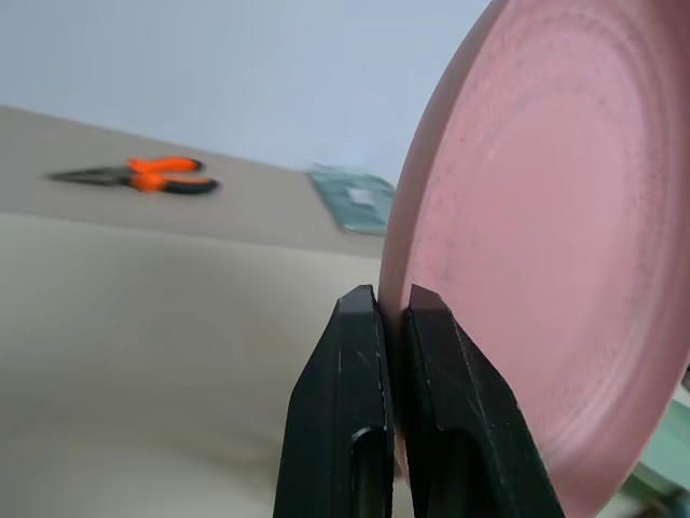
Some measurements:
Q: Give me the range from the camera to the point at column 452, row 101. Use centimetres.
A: 7.8 centimetres
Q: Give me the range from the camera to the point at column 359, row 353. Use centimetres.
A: 7.0 centimetres
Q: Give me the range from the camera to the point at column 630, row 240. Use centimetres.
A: 19.3 centimetres
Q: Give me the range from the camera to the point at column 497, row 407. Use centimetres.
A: 6.3 centimetres
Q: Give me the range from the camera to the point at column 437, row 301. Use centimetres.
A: 8.3 centimetres
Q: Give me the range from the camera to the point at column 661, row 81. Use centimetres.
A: 16.2 centimetres
